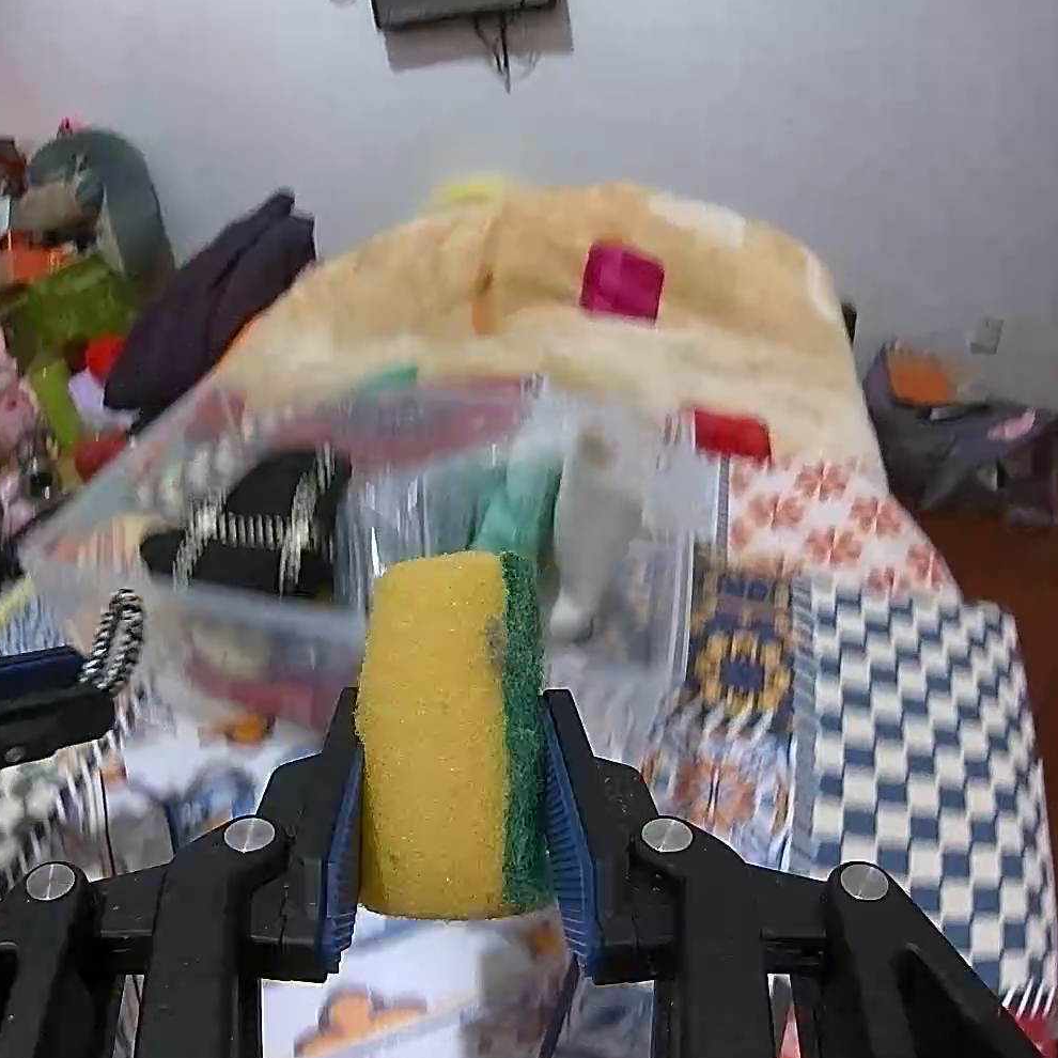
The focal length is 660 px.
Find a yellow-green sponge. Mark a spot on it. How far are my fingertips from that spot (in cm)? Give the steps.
Where the fingertips would meet: pixel (453, 733), depth ≈ 12.9 cm
Yellow-green sponge: pixel (453, 665), depth ≈ 10.5 cm
Forward = object depth − fingertip depth = 10.5 − 12.9 = -2.4 cm
Right of the fingertips ≈ 0.0 cm
Down from the fingertips ≈ -1.8 cm
Distance = √(forward² + right² + down²) = √((-2.4)² + 0.0² + (-1.8)²) = 3.0 cm
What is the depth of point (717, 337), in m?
0.60
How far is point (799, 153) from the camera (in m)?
1.08
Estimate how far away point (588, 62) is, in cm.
109.1
